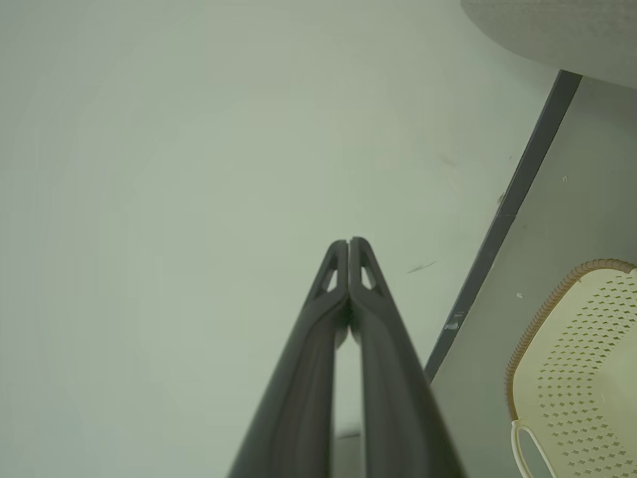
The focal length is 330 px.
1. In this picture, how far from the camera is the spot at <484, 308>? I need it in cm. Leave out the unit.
74.8
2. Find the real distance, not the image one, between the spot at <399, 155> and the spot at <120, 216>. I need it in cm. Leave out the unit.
49.1
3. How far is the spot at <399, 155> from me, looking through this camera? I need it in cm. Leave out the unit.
55.5
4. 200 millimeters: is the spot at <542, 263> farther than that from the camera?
Yes.
